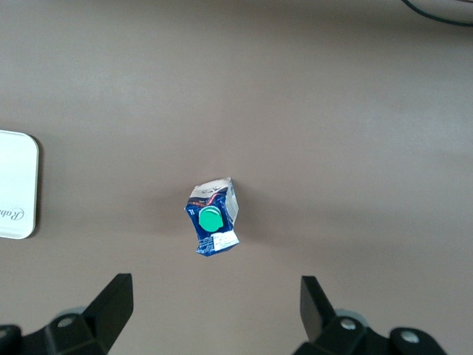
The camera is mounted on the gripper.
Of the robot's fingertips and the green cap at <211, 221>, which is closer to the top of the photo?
The green cap at <211, 221>

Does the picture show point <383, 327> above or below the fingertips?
Below

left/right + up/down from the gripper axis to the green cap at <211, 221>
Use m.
Left 0.024m / down 0.024m

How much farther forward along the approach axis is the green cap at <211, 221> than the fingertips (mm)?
224mm

